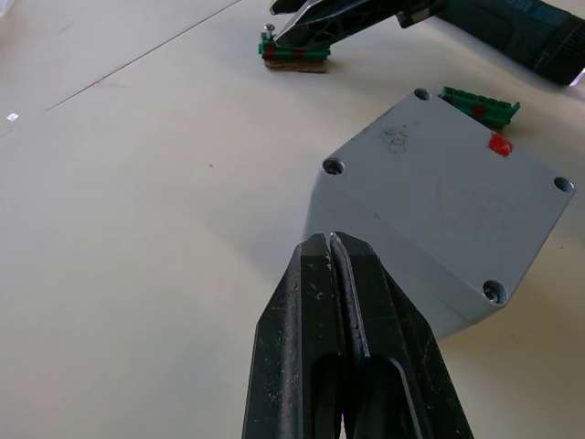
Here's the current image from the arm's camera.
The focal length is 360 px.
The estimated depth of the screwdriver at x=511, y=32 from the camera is 10.6 inches.
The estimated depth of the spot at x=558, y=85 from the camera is 10.7 inches.
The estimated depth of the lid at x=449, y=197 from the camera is 5.1 inches.
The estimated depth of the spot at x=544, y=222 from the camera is 5.0 inches.
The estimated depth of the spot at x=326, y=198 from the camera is 5.3 inches.
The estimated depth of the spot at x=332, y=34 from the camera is 8.5 inches.
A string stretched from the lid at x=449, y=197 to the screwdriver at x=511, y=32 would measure 8.8 inches.
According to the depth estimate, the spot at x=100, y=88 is 8.7 inches from the camera.
